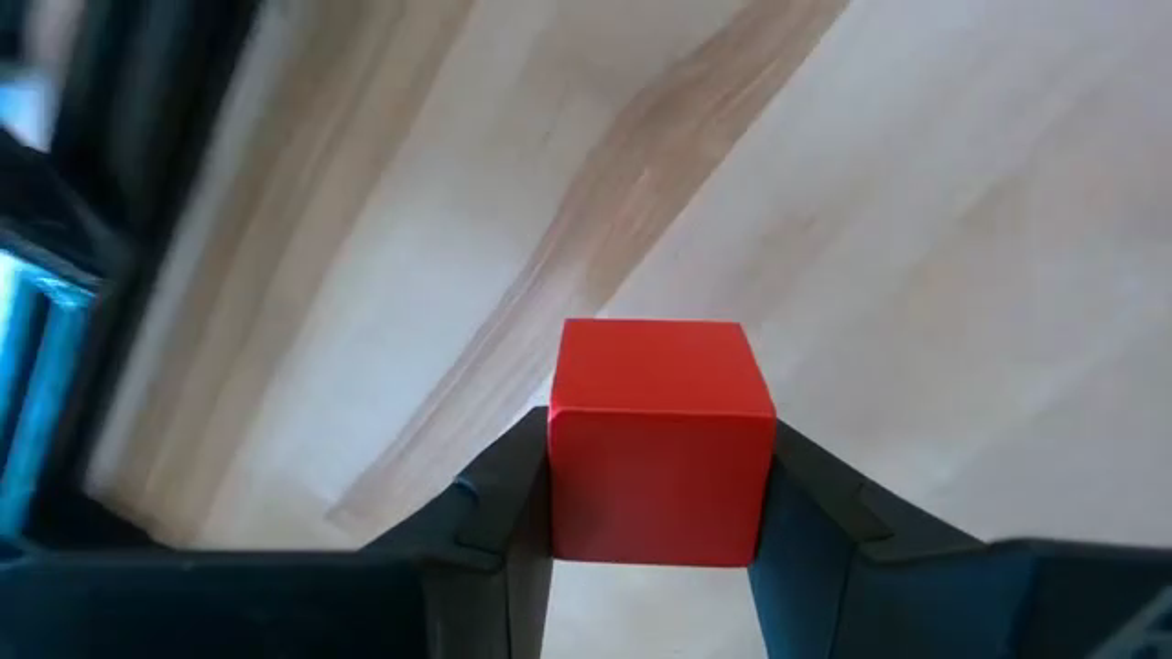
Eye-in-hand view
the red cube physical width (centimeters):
3.2
